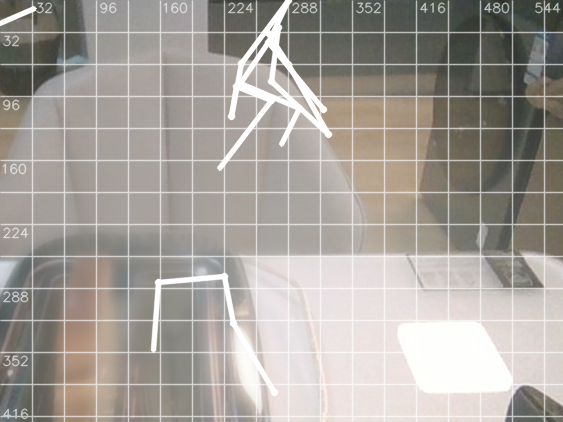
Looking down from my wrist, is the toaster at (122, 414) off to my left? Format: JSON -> {"value": true}
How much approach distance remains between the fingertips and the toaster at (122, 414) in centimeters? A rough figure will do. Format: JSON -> {"value_cm": 16}
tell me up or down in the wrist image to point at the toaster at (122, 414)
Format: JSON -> {"value": "down"}
